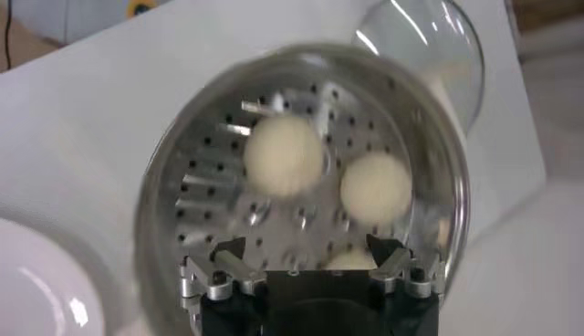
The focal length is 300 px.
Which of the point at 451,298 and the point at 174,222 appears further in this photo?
the point at 451,298

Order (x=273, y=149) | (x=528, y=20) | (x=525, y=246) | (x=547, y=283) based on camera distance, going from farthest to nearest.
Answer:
(x=528, y=20) > (x=525, y=246) > (x=547, y=283) > (x=273, y=149)

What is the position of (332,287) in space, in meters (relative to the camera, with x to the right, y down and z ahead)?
(0.020, 0.058, 0.153)

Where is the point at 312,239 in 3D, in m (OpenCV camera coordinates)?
(0.019, 0.070, 0.321)

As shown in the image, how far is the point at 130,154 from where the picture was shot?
1.255 feet

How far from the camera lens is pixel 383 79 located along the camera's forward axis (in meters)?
0.271

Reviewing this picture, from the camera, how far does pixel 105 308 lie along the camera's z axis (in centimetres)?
39.6

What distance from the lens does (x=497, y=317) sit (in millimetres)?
467

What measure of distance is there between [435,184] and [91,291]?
425 mm

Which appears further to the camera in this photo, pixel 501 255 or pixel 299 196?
pixel 501 255

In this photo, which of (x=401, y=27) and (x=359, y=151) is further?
(x=401, y=27)

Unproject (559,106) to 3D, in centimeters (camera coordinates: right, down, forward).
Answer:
(81.0, -20.4, 90.7)

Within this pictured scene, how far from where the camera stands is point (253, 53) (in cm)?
41.8

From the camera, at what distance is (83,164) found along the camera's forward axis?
367 millimetres

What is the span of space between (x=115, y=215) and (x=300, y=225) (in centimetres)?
24.8

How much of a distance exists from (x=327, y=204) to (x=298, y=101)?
0.362 ft

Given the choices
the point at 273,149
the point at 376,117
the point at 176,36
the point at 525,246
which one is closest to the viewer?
the point at 273,149

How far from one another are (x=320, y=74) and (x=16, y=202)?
380 millimetres

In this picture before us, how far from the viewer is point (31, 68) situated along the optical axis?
1.117 ft

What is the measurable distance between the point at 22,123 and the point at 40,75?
0.060 meters

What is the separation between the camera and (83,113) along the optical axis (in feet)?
1.185

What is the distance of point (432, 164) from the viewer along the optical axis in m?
0.315

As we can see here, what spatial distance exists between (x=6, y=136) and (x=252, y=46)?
1.020 ft
